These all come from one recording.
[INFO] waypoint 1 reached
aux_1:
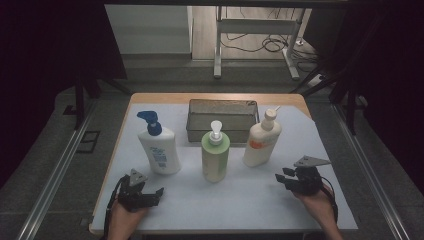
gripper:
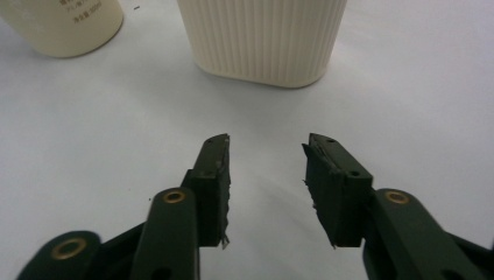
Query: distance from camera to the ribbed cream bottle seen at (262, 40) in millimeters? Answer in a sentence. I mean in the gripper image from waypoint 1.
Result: The estimated depth of the ribbed cream bottle seen at (262, 40) from the camera is 145 mm.
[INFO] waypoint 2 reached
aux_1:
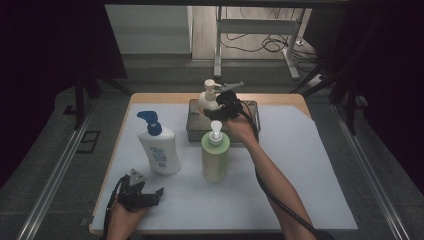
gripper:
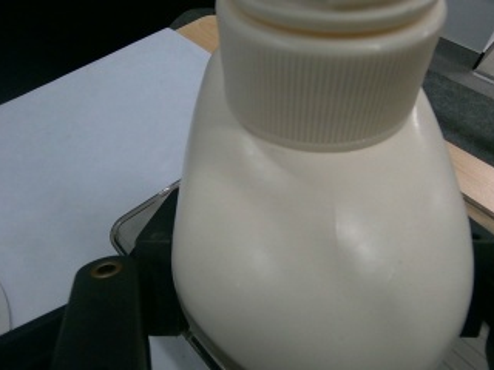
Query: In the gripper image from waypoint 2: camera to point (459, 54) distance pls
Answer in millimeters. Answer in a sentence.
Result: Measured from the camera, point (459, 54) is 1343 mm away.
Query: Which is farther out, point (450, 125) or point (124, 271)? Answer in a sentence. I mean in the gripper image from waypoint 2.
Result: Depth comparison of point (450, 125) and point (124, 271): the farther is point (450, 125).
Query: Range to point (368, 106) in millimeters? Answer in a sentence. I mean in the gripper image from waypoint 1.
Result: The distance between the lens and point (368, 106) is 161 mm.
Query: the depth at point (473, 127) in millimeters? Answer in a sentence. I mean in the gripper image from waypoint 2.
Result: From where the picture was taken, point (473, 127) is about 1151 mm away.
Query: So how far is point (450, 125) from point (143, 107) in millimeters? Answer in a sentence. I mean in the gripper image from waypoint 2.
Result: Point (450, 125) and point (143, 107) are 1179 mm apart.
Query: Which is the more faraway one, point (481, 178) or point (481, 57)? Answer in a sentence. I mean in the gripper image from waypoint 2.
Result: Between point (481, 178) and point (481, 57), the more distant from the lens is point (481, 57).
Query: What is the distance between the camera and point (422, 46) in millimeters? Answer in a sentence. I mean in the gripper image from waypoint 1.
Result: As far as I can tell, point (422, 46) is 184 mm from the camera.
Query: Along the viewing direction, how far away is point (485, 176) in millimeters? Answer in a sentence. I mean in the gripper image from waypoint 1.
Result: The range from the camera to point (485, 176) is 136 mm.
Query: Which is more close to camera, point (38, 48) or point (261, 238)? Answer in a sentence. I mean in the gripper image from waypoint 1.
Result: Between point (261, 238) and point (38, 48), the nearer to the camera turns out to be point (261, 238).
